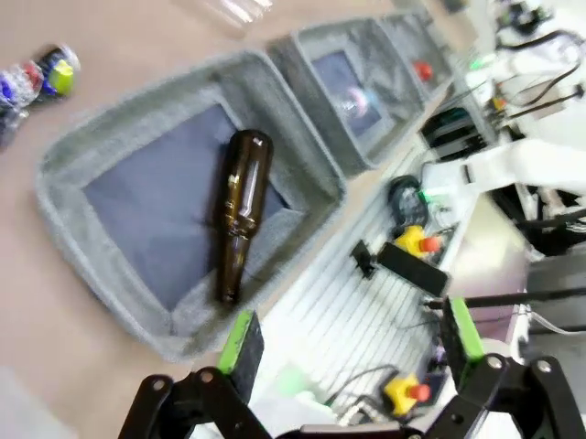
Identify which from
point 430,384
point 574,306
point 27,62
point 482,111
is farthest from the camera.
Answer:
point 574,306

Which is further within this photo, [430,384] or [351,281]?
[430,384]

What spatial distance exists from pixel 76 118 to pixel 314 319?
20.32 inches

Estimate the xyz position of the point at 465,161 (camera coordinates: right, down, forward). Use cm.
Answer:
(48.5, -17.8, 83.9)

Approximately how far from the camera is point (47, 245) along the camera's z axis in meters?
0.257

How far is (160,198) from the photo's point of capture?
33.3 centimetres

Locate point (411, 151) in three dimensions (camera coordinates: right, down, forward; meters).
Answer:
(0.363, -0.226, 0.962)

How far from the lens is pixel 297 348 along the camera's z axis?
0.576 metres

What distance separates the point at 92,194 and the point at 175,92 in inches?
5.54

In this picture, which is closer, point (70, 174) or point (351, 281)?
point (70, 174)

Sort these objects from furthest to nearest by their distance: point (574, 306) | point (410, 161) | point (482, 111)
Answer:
point (574, 306) → point (482, 111) → point (410, 161)

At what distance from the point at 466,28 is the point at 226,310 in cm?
235.4

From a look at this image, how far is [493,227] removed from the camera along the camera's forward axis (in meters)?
1.052

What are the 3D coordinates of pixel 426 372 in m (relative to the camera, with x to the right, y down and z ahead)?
(0.364, 0.407, 0.799)

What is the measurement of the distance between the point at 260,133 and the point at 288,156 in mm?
59

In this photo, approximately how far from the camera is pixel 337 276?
670mm

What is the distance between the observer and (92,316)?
274 mm

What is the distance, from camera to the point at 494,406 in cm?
8.2

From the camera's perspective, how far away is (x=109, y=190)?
29.7 cm

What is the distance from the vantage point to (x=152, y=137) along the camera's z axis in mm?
334

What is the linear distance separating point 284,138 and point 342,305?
396mm

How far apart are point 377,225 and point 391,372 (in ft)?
1.170

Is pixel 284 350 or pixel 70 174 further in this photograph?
pixel 284 350
